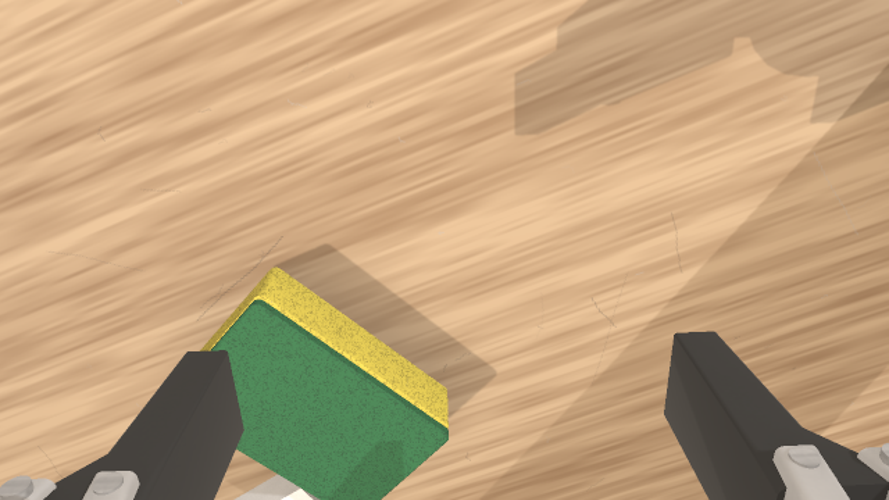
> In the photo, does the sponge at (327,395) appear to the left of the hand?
Yep
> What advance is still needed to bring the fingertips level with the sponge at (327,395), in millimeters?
Roughly 94 millimeters.
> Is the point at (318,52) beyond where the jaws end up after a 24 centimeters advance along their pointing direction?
Nope
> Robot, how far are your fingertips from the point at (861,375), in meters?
approx 0.26 meters
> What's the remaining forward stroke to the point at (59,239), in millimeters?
It's 128 millimeters.
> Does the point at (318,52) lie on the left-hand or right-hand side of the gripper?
Left, no doubt.
